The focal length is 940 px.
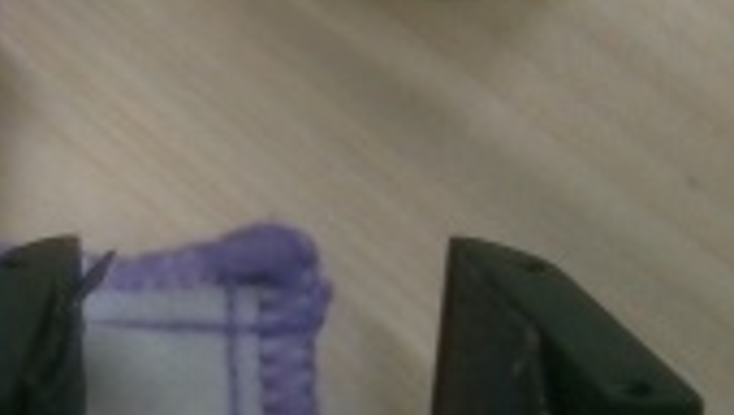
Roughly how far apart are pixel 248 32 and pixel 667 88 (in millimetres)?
61

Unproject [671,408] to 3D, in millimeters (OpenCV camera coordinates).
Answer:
(21, 15, 73)

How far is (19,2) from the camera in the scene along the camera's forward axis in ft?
0.434

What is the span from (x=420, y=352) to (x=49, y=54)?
2.61 inches

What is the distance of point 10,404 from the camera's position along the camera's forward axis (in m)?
0.065

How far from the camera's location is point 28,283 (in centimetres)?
8.4

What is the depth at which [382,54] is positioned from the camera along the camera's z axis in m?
0.141

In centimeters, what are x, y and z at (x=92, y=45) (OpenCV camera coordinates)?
(-4.0, -2.4, 13.2)

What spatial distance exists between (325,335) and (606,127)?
0.052m

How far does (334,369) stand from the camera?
120 millimetres

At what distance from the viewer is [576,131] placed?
142mm

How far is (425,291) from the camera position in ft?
0.418

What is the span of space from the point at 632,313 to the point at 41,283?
8.1 centimetres

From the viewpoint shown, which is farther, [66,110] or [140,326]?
[66,110]

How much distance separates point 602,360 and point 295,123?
6.6 centimetres

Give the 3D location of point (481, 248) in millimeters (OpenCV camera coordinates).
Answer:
(11, 4, 98)

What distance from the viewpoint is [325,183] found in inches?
5.15

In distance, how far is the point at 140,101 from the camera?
0.130 m

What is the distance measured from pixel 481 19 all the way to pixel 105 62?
5.6 centimetres
